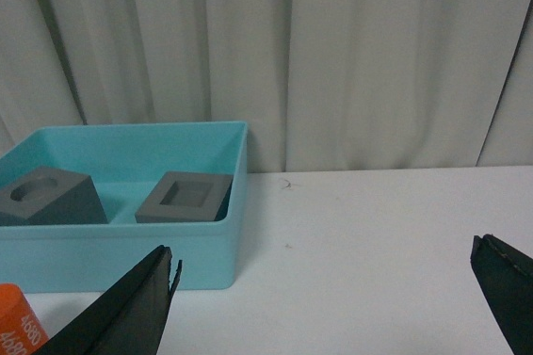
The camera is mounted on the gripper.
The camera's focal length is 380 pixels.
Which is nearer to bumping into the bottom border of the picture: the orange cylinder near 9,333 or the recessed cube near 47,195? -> the orange cylinder
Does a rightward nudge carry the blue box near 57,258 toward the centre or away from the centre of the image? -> toward the centre
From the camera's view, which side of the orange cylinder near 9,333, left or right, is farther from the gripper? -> left
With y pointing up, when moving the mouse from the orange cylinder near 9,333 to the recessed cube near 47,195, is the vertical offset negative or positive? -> positive
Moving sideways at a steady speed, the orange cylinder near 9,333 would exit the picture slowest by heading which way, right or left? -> right
